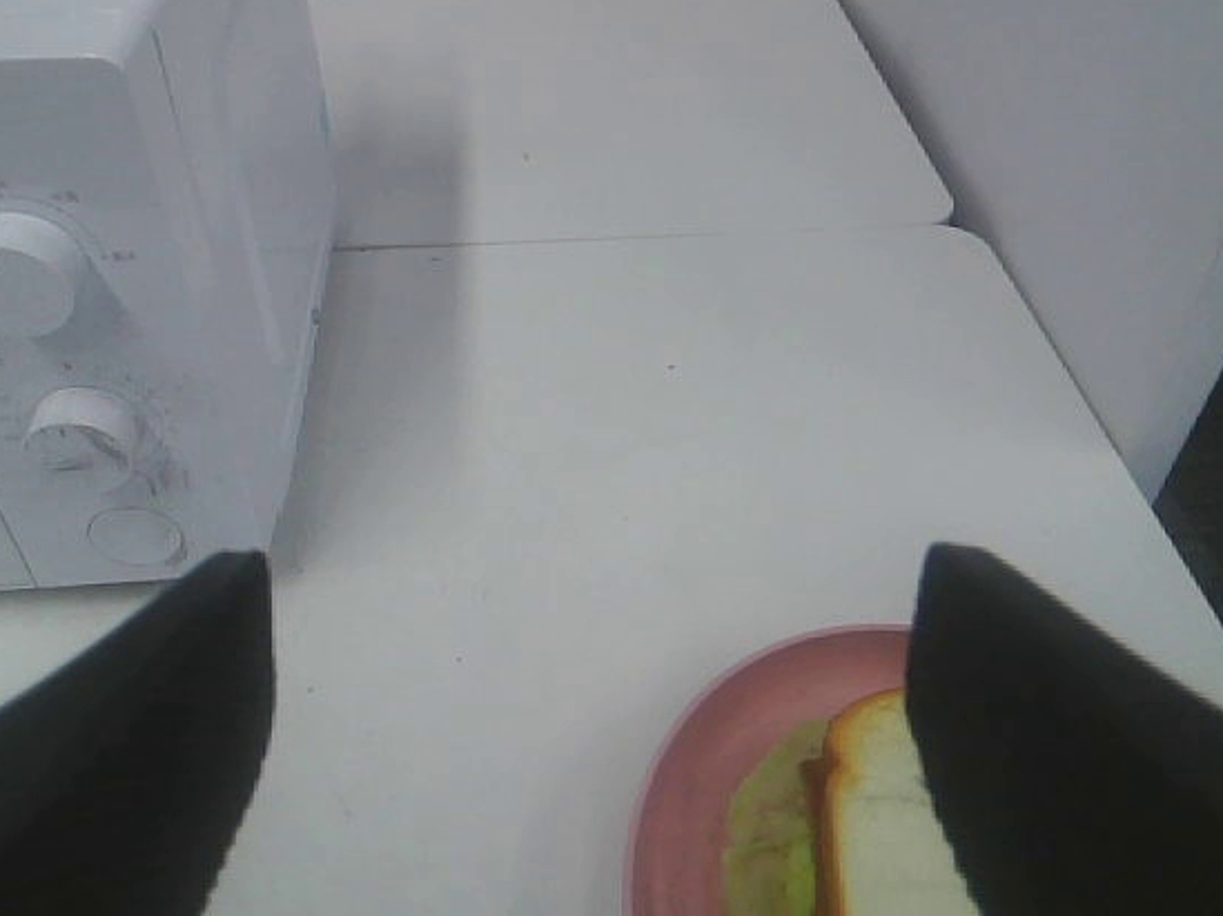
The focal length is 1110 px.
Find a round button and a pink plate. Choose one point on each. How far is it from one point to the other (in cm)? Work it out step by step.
Round button: pixel (130, 536), depth: about 44.4 cm
Pink plate: pixel (803, 680), depth: about 42.3 cm
Difference across the image: about 26.8 cm
Depth difference = 44.4 - 42.3 = 2.1 cm
Straight-line distance = sqrt(difference across the image^2 + depth difference^2) = sqrt(26.8^2 + 2.1^2) = 26.9 cm
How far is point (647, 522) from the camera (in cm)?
51.0
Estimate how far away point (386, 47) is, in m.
0.86
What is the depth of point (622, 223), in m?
0.69
